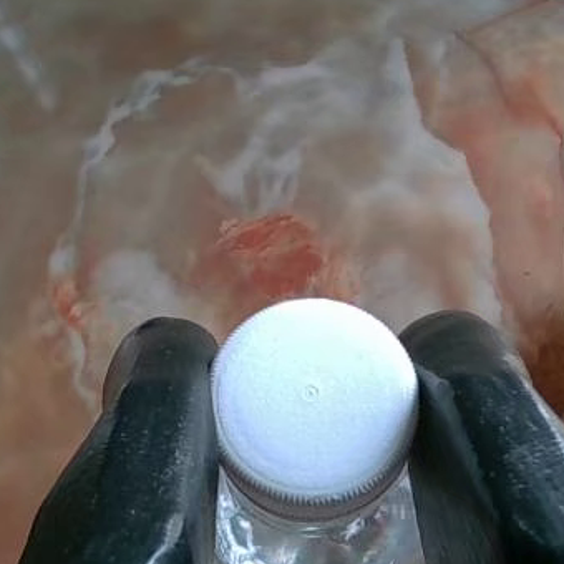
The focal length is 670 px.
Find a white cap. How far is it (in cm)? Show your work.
Pixel: (314, 380)
Edge pixels: (314, 299), (314, 518)
Apparent size = 518 - 299 = 219 px
Physical size ≈ 2.9 cm
Distance from the camera = focal length × physical size / apparent size = 670 × 2.9 / 219 = 8.9 cm
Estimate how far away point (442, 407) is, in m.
0.08
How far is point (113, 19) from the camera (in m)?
0.32
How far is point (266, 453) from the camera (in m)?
0.08
